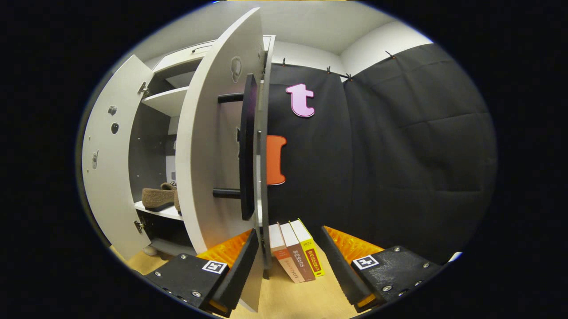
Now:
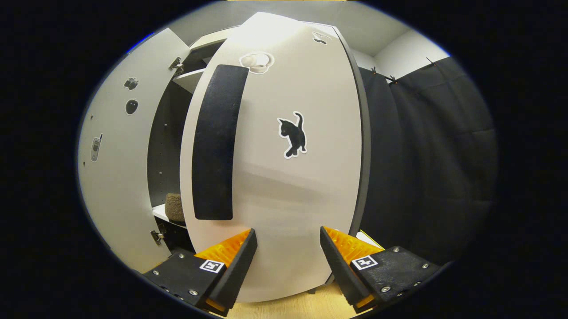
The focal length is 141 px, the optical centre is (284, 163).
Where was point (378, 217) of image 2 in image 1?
[331, 209]
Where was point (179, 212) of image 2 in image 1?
[150, 200]
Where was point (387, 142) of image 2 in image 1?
[333, 138]
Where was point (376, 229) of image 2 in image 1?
[331, 220]
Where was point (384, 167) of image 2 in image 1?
[331, 161]
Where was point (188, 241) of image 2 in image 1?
[164, 232]
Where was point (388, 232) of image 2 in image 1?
[347, 223]
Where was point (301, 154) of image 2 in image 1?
hidden
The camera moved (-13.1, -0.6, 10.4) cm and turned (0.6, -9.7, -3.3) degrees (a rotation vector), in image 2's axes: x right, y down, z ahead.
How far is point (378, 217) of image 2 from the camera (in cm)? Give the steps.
Match in image 1: (331, 209)
Lens distortion: too large to triangulate
Depth ≈ 57.9 cm
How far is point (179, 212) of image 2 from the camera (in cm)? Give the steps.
Match in image 1: (150, 200)
Lens distortion: too large to triangulate
Depth ≈ 19.8 cm
